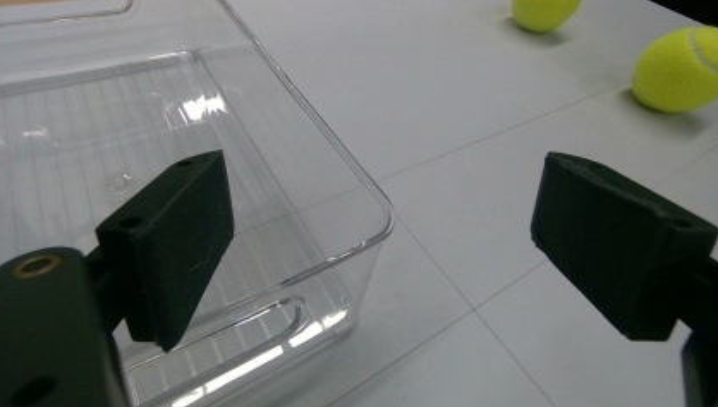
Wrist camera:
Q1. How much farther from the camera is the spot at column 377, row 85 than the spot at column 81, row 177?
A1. ~97 mm

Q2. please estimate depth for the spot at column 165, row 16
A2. ~296 mm

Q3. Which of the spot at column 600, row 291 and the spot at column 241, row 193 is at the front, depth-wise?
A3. the spot at column 600, row 291

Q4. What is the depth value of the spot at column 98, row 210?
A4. ~185 mm

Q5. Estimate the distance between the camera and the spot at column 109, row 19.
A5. ~272 mm

